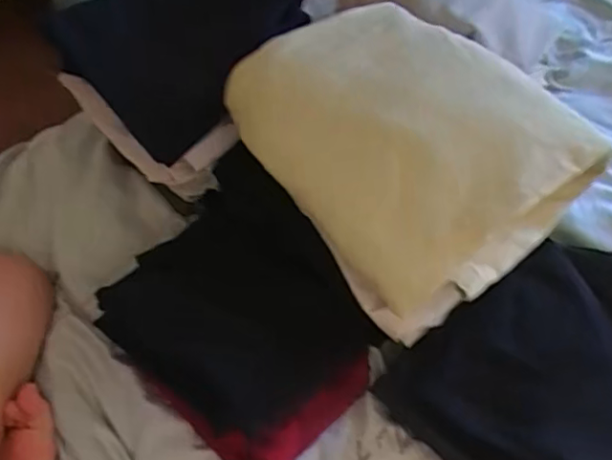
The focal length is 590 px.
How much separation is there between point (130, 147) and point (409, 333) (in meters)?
0.342

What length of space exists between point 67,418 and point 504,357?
0.400 m

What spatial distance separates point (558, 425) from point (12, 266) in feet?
1.815

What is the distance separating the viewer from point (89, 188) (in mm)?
690

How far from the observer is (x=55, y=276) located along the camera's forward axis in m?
0.624

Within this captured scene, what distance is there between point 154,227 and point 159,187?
44 mm

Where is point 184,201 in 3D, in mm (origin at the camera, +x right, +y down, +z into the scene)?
(-136, -32, 659)

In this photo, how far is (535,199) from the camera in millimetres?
476

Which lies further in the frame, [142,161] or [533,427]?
[142,161]

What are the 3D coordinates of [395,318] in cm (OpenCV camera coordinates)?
(8.1, 8.1, 53.0)

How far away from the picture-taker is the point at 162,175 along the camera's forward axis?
0.622 metres

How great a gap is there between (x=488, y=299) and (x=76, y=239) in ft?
1.484

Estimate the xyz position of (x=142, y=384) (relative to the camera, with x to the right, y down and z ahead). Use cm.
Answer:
(-15.3, 14.5, 54.9)

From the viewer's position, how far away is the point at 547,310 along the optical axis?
0.534m

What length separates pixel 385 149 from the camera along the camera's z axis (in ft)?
1.725

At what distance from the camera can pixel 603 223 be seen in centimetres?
65.7

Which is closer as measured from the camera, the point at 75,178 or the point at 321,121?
the point at 321,121

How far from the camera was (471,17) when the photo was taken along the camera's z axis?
682mm

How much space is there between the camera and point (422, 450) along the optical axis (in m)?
0.528

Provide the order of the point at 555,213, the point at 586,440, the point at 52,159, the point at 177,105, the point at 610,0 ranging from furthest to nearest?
1. the point at 610,0
2. the point at 52,159
3. the point at 177,105
4. the point at 555,213
5. the point at 586,440

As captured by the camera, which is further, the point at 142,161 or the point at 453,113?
the point at 142,161

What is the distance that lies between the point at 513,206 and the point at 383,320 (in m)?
0.154

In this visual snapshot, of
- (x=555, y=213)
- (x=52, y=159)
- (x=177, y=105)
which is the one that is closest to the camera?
(x=555, y=213)
